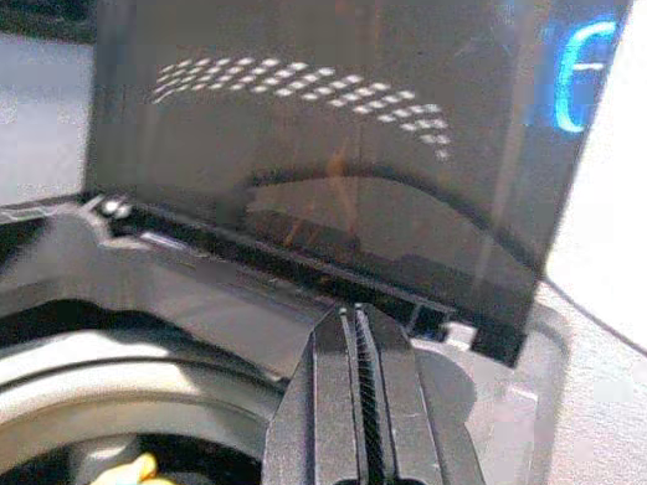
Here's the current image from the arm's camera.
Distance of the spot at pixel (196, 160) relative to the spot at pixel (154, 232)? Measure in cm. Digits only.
7.9
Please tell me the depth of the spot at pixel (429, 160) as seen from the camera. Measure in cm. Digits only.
35.0
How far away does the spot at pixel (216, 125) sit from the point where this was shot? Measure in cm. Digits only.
44.4
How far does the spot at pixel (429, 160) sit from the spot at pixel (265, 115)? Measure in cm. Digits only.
14.7
